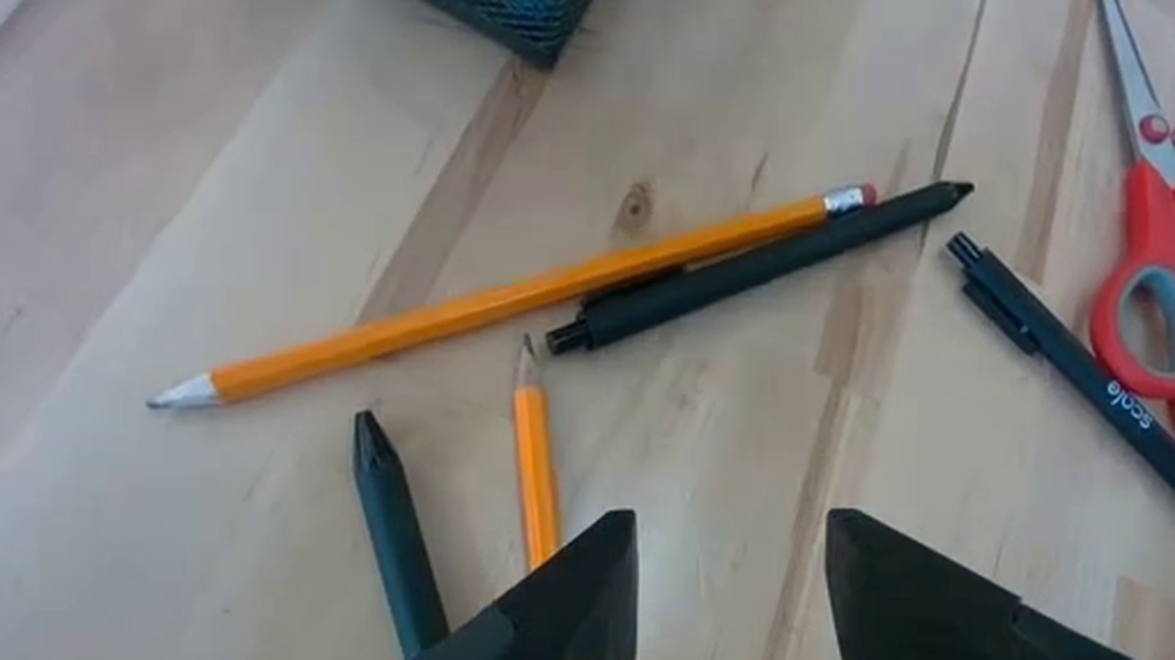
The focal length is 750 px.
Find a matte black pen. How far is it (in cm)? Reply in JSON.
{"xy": [408, 573], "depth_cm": 15.0}
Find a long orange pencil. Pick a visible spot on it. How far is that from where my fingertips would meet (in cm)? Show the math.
Where the fingertips would meet: at (735, 544), depth ≈ 11.0 cm
Long orange pencil: at (233, 382), depth ≈ 15.0 cm
Ahead = object depth - fingertip depth = 15.0 - 11.0 = 4.0 cm
Right of the fingertips ≈ -9.8 cm
Down from the fingertips ≈ -2.5 cm
Total distance = √(ahead² + right² + down²) = √(4.0² + (-9.8)² + (-2.5)²) = 10.9 cm
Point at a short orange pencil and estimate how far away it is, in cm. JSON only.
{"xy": [530, 401], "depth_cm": 16.9}
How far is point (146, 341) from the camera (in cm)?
15.2
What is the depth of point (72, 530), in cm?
14.0
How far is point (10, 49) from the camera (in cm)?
15.9
